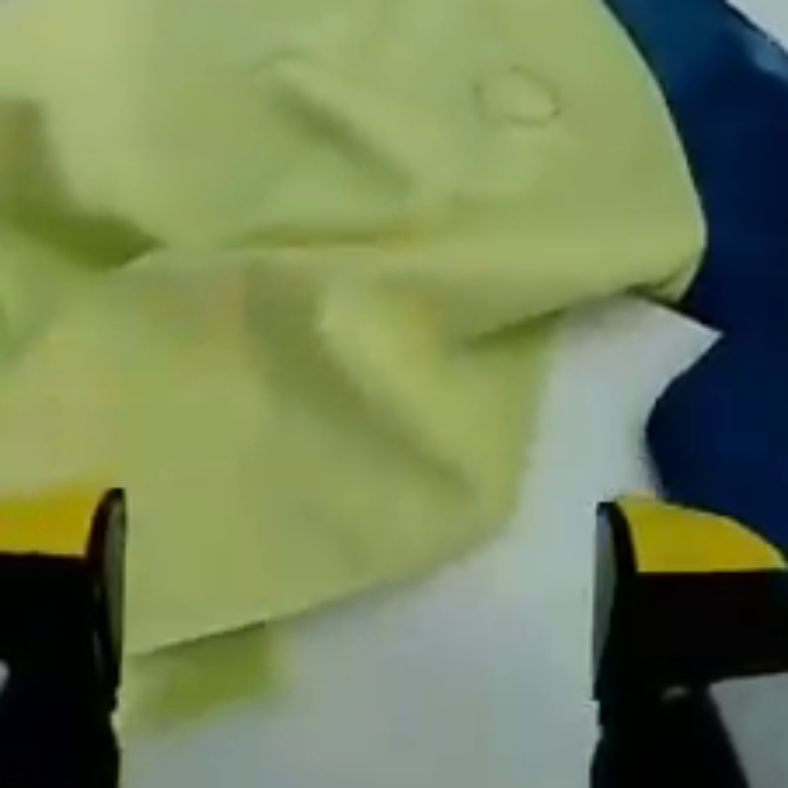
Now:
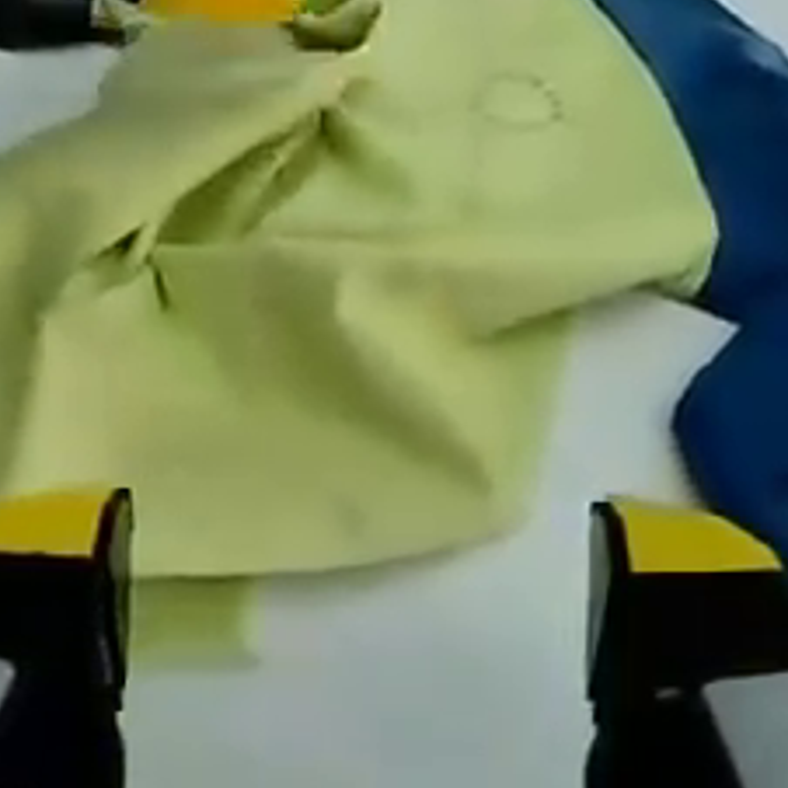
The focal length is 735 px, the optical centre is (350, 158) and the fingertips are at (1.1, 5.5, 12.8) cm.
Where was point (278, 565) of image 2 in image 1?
[267, 572]
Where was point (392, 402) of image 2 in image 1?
[378, 410]
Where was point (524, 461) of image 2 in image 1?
[507, 473]
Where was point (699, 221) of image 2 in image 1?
[688, 226]
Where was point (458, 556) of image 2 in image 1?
[440, 572]
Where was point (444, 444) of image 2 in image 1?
[429, 455]
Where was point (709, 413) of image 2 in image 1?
[685, 424]
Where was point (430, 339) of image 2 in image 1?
[416, 344]
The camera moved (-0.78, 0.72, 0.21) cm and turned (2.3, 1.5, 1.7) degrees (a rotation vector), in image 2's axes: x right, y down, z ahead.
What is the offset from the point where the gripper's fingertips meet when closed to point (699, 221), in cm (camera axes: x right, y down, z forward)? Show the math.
Same point in image 1: (688, 226)
Lens distortion: too large to triangulate
Estimated depth ≈ 20.6 cm
Right of the camera ≈ 10.6 cm
Down from the camera ≈ 1.9 cm
Offset = (right, down, depth) - fingertips = (10.6, 1.9, 20.6) - (1.1, 5.5, 12.8) = (9.5, -3.6, 7.8) cm
Would closing now pinch that exact spot? no
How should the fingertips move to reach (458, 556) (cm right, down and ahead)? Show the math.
Same point in image 1: (440, 572)
Lens distortion: too large to triangulate
Estimated depth ≈ 15.1 cm
Right of the camera ≈ 2.5 cm
Down from the camera ≈ 9.2 cm
Offset = (right, down, depth) - fingertips = (2.5, 9.2, 15.1) - (1.1, 5.5, 12.8) = (1.4, 3.7, 2.3) cm
Would closing now pinch that exact spot? no
